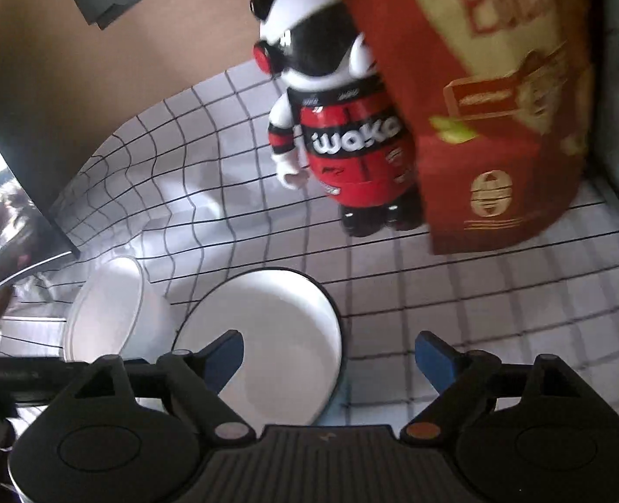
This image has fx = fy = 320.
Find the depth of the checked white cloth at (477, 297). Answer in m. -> Maybe 0.242 metres.
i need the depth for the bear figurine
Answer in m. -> Somewhere near 0.225 metres.
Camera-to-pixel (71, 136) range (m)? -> Its depth is about 0.371 metres.
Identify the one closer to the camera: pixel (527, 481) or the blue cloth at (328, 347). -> I can't answer that: there isn't a blue cloth in the photo.
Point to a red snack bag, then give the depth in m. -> (499, 118), 0.155 metres
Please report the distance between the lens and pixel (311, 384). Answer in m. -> It's roughly 0.252 metres from the lens.
